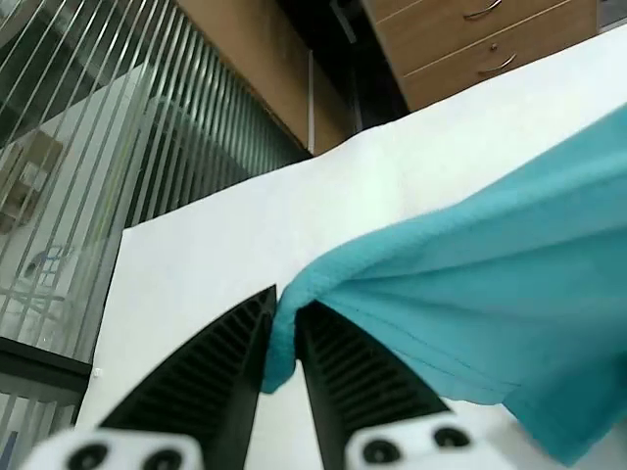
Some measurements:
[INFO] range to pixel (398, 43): 1273 millimeters
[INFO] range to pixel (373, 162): 495 millimeters
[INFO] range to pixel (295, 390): 391 millimeters
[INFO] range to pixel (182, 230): 591 millimeters
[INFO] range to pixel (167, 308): 530 millimeters
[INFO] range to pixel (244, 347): 108 millimeters
